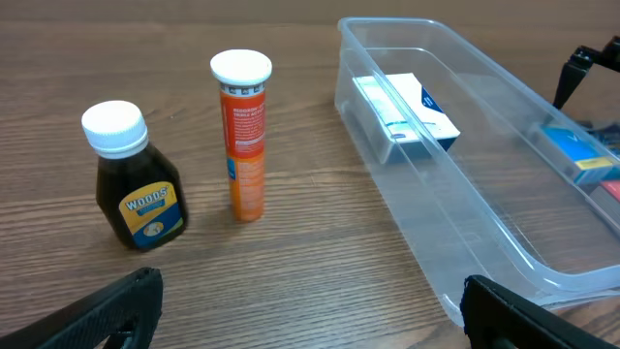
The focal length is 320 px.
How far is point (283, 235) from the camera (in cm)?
25.9
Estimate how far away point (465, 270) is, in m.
0.201
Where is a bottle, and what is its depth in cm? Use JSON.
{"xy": [140, 199], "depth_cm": 19.9}
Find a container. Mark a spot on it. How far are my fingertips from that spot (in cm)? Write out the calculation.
Where the fingertips would meet: at (308, 287), depth: about 9.5 cm
Container: at (498, 219), depth: about 17.1 cm
Forward = object depth - fingertip depth = 17.1 - 9.5 = 7.6 cm
Right of the fingertips: about 10.4 cm
Down from the fingertips: about -1.0 cm
Straight-line distance = sqrt(forward^2 + right^2 + down^2) = sqrt(7.6^2 + 10.4^2 + (-1.0)^2) = 12.9 cm
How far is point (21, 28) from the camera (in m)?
0.447
